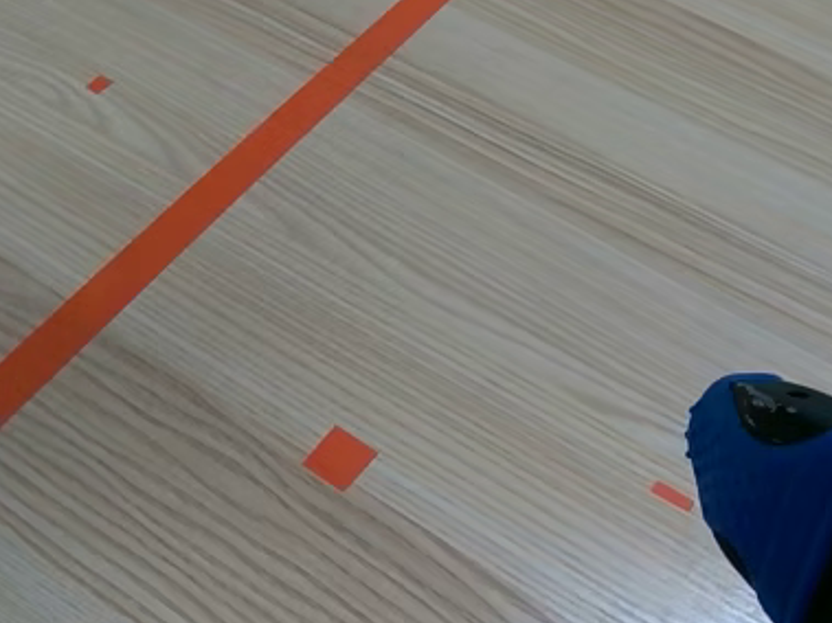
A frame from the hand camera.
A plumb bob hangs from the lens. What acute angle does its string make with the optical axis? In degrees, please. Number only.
34
